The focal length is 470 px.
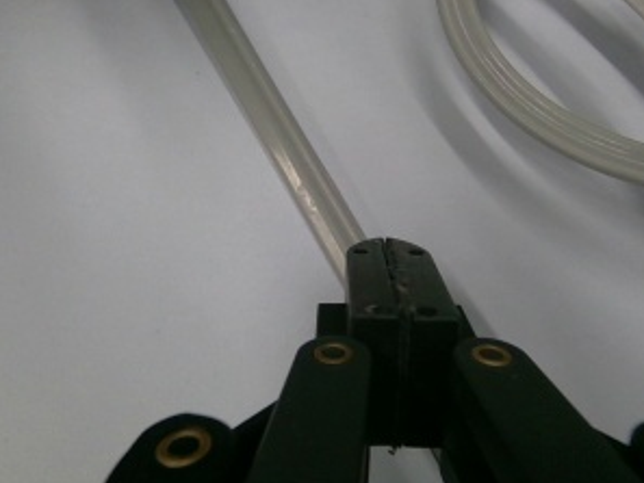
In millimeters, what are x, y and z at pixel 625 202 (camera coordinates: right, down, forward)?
(72, -9, 109)

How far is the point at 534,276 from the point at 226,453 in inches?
3.77

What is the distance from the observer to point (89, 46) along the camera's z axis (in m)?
0.164

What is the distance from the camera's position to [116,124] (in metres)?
0.150

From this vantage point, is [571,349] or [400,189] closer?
[571,349]

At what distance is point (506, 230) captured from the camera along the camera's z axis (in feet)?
0.415

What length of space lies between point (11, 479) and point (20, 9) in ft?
0.519

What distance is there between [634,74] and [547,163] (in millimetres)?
53

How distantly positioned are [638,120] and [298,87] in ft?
0.339

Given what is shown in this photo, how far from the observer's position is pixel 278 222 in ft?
0.387

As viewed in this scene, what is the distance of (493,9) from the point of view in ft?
0.512

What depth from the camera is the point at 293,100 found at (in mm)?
148

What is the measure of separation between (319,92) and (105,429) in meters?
0.111

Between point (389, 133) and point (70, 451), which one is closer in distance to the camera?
point (70, 451)

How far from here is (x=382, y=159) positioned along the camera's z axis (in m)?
0.138

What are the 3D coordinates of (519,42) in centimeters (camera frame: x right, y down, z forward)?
(6.4, -6.5, 15.0)

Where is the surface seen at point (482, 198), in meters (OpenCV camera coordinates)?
(0.045, -0.012, 0.131)

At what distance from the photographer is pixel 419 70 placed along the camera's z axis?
0.490 ft

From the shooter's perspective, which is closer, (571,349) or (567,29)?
(571,349)

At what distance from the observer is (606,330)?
0.375 ft

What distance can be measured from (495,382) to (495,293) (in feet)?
0.206
